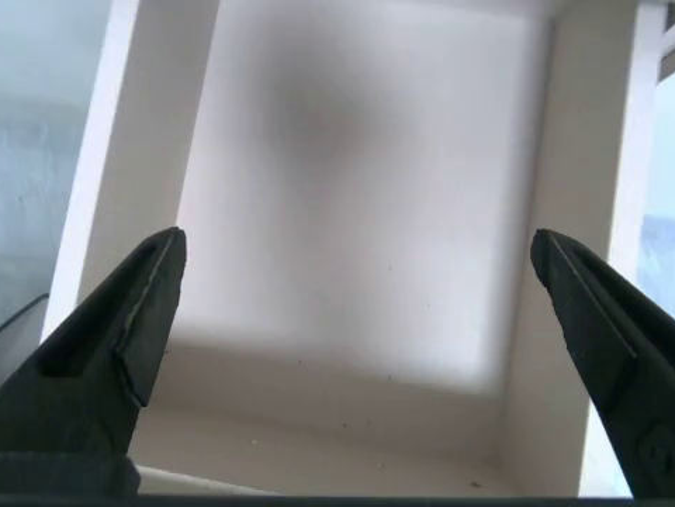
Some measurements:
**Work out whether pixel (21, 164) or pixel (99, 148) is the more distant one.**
pixel (21, 164)

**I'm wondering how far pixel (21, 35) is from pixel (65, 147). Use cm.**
46 centimetres

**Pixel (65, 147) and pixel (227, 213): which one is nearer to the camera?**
pixel (227, 213)

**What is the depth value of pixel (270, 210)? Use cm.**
43 centimetres

